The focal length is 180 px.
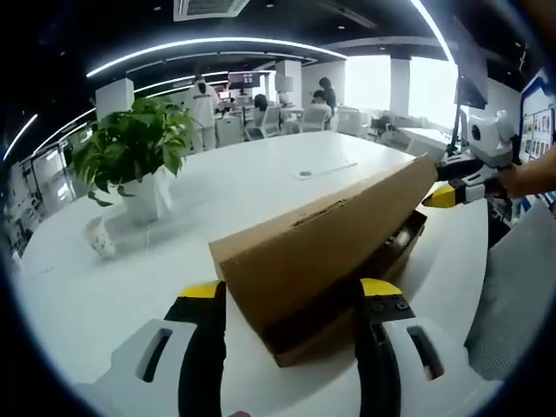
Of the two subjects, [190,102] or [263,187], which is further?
[190,102]

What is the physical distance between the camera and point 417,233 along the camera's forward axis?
0.225 m

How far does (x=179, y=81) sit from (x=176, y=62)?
1.208m

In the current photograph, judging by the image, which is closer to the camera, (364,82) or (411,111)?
(411,111)

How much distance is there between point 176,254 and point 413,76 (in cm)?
556.5

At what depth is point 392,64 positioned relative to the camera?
335.2cm

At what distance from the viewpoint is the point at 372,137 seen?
4001 mm

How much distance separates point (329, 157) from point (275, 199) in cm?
39.3

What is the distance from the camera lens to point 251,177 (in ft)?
1.941

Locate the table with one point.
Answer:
(122, 287)

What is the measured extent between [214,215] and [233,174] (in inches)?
9.73

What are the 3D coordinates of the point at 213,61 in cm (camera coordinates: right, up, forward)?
(-231.5, 448.8, 431.4)

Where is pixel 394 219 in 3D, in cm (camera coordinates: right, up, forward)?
(8.9, -1.5, 13.1)

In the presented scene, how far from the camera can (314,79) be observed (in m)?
5.676

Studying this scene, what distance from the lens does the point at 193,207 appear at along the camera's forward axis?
447 mm

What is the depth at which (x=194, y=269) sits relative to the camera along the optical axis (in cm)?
27.7

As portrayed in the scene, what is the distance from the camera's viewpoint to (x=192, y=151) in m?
2.596

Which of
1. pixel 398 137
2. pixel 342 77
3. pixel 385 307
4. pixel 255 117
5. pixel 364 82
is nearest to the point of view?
pixel 385 307
